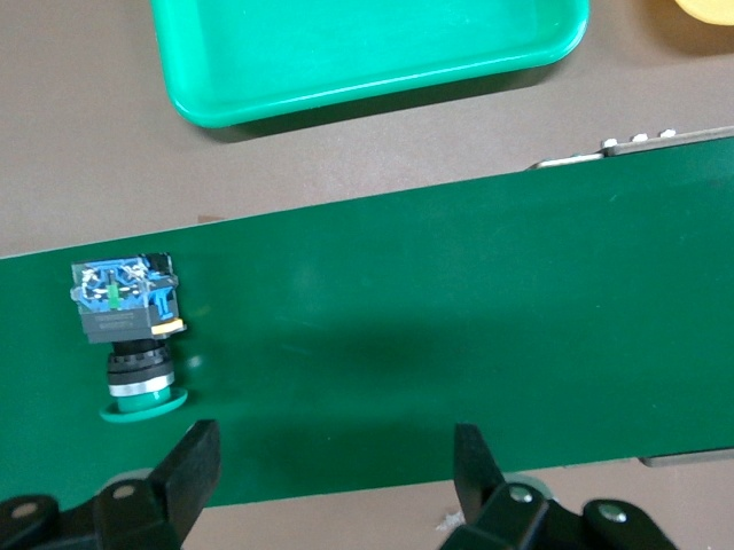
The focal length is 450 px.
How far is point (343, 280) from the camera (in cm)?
22.4
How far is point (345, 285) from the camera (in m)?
0.224
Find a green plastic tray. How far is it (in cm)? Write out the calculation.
Pixel: (243, 60)
Endpoints: (163, 63), (548, 63)
Apparent span = 548 − 163 = 385 px
True span ≈ 23.0 cm
Depth = focal length × true span ÷ apparent span = 450 × 23.0 ÷ 385 = 26.9 cm
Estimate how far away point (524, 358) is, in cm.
22.1
